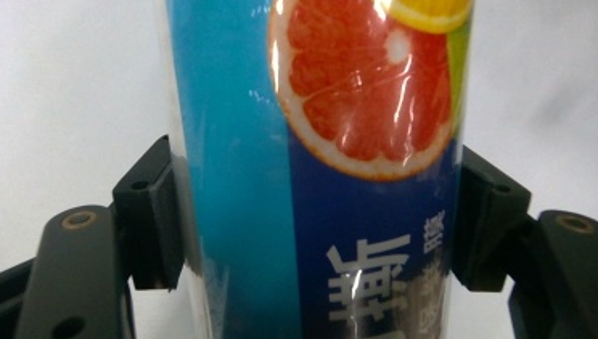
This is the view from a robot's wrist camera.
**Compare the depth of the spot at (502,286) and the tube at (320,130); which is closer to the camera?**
the tube at (320,130)

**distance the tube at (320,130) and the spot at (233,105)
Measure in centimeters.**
1.6 centimeters

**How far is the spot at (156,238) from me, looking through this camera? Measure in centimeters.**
7.8 centimeters

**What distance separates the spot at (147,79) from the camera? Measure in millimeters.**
153 millimeters

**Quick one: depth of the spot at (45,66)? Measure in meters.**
0.148 meters

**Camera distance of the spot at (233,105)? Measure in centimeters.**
6.0 centimeters

